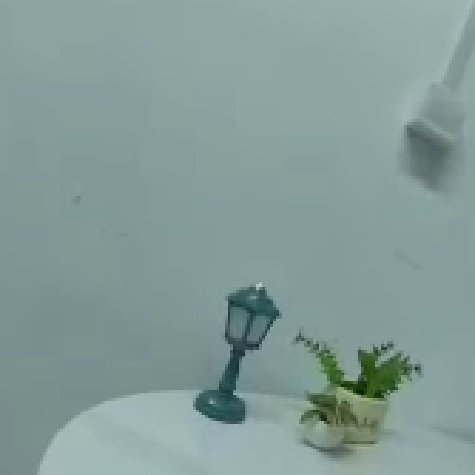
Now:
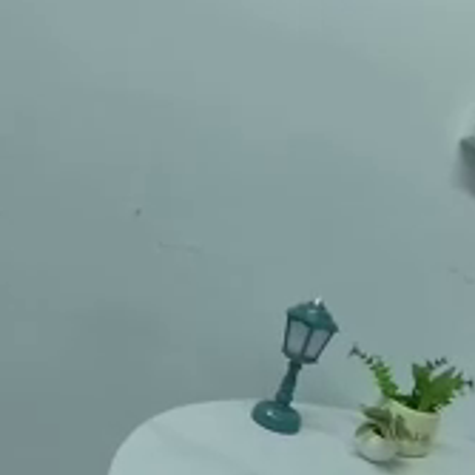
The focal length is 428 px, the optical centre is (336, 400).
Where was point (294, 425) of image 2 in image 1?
[238, 413]
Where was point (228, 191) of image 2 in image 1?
[168, 179]
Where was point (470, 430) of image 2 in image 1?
[418, 416]
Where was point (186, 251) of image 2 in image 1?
[125, 240]
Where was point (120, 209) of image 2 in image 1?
[58, 198]
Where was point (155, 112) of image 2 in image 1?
[93, 98]
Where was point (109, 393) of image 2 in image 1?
[50, 389]
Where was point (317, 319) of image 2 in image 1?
[258, 305]
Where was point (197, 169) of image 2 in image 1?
[136, 156]
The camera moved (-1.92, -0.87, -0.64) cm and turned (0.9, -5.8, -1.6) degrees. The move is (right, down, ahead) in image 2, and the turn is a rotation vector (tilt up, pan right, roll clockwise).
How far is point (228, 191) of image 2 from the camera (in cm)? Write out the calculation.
In image 1: (168, 179)
Lens distortion: too large to triangulate
Depth ≈ 67.0 cm
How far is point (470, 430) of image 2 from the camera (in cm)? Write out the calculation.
In image 1: (418, 416)
Lens distortion: small
Without the rotation = (418, 416) rotated by (-0.9, 5.8, 1.6) degrees = (463, 426)
Shift in x = 463 - 470 = -7 px, too small to triangulate
Depth ≈ 94.0 cm
